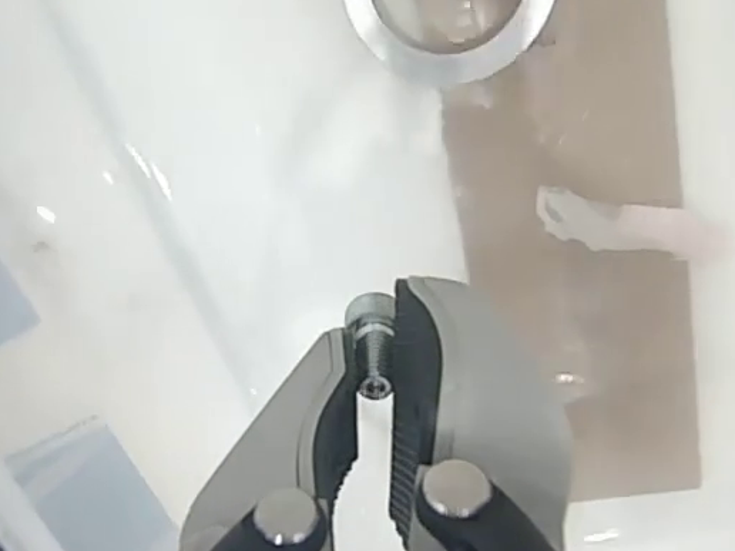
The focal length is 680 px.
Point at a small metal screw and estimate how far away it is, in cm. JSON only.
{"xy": [373, 311], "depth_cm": 12.7}
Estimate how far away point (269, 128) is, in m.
0.191
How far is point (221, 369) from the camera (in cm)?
22.8
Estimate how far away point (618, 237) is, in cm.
19.3
